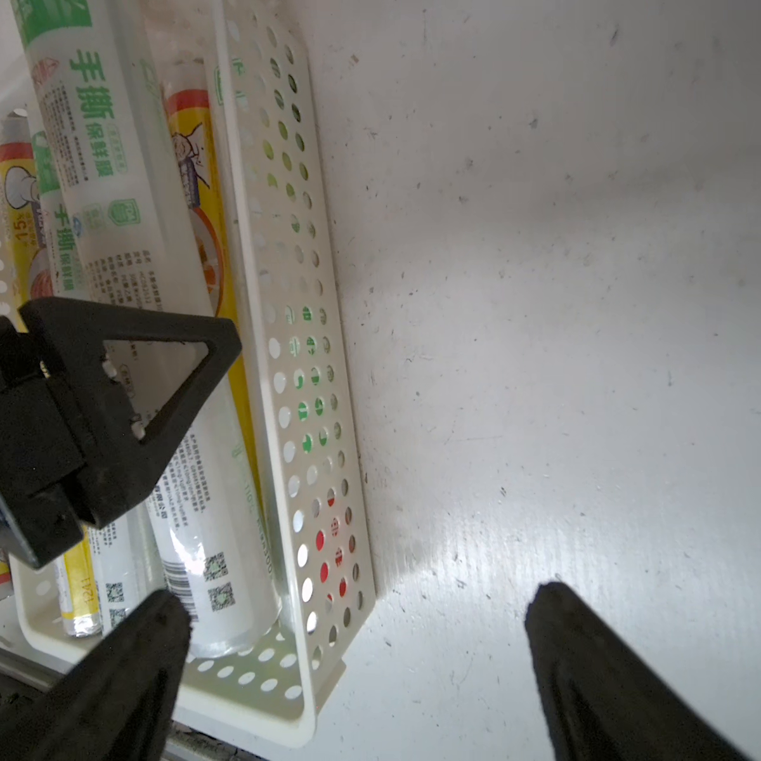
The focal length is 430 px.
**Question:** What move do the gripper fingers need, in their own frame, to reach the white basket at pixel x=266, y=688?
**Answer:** left by 3.9 cm, down by 13.3 cm and forward by 6.0 cm

